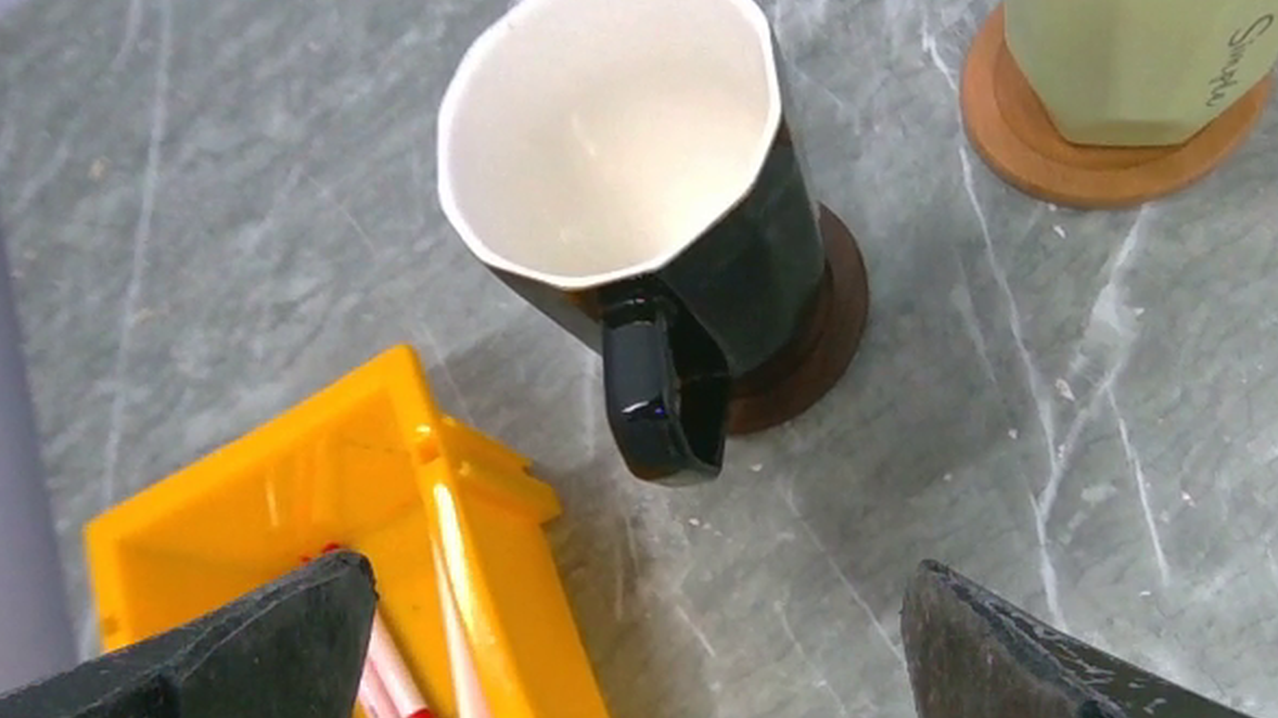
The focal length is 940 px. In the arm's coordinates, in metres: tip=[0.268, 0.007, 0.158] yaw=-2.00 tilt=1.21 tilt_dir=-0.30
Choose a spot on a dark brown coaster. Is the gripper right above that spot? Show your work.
Dark brown coaster: at (771, 398)
Where the gripper would land: (809, 656)
Offset right in the image ≈ -0.008 m
Offset up in the image ≈ 0.079 m
Image right, in the arm's axes = (cos(yaw), sin(yaw)) = (cos(-2.00), sin(-2.00)) = (-0.416, -0.909)
Image up, in the arm's axes = (-sin(yaw), cos(yaw)) = (0.909, -0.416)
Move = offset right × image right + offset up × image up = -0.008 × (-0.416, -0.909) + 0.079 × (0.909, -0.416) = (0.075, -0.026) m
New position = tip + move = (0.268, 0.007) + (0.075, -0.026) = (0.343, -0.019) m
Length of the move = √(0.075² + (-0.026)²) = 0.079 m
Lined up (within 0.02 m)? 0.079 ≥ 0.02, so no
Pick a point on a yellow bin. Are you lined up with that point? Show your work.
Yellow bin: at (356, 476)
Where the gripper would land: (809, 656)
Offset right in the image ≈ -0.134 m
Offset up in the image ≈ 0.054 m
Image right, in the arm's axes = (cos(yaw), sin(yaw)) = (cos(-2.00), sin(-2.00)) = (-0.416, -0.909)
Image up, in the arm's axes = (-sin(yaw), cos(yaw)) = (0.909, -0.416)
Move = offset right × image right + offset up × image up = -0.134 × (-0.416, -0.909) + 0.054 × (0.909, -0.416) = (0.105, 0.099) m
New position = tip + move = (0.268, 0.007) + (0.105, 0.099) = (0.373, 0.106) m
Length of the move = √(0.105² + 0.099²) = 0.144 m
Lined up (within 0.02 m)? 0.144 ≥ 0.02, so no
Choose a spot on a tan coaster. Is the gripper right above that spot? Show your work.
Tan coaster: at (1077, 176)
Where the gripper would land: (809, 656)
Offset right in the image ≈ 0.090 m
Offset up in the image ≈ 0.141 m
Image right, in the arm's axes = (cos(yaw), sin(yaw)) = (cos(-2.00), sin(-2.00)) = (-0.416, -0.909)
Image up, in the arm's axes = (-sin(yaw), cos(yaw)) = (0.909, -0.416)
Move = offset right × image right + offset up × image up = 0.090 × (-0.416, -0.909) + 0.141 × (0.909, -0.416) = (0.091, -0.140) m
New position = tip + move = (0.268, 0.007) + (0.091, -0.140) = (0.359, -0.133) m
Length of the move = √(0.091² + (-0.140)²) = 0.167 m
Lined up (within 0.02 m)? 0.167 ≥ 0.02, so no
